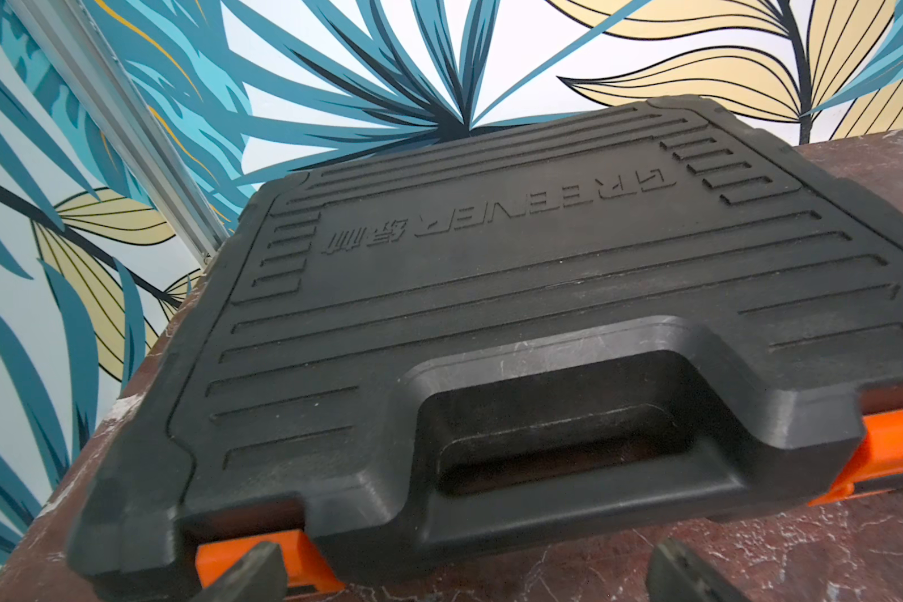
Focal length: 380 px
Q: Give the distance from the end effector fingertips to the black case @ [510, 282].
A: Close to 4.5 in.
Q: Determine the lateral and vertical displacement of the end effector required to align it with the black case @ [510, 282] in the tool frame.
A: The gripper should go 0.8 in right and 1.1 in up.
